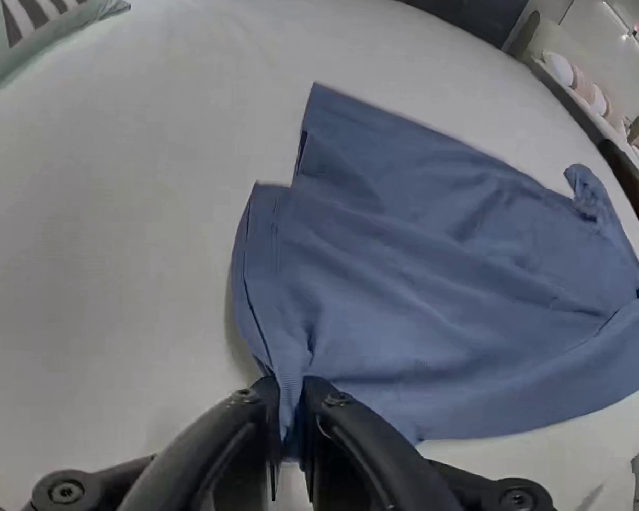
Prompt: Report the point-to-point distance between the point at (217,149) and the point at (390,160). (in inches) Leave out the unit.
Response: 5.8

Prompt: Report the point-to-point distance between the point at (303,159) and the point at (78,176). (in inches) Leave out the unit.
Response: 7.3

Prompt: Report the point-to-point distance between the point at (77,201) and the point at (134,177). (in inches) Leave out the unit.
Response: 1.9

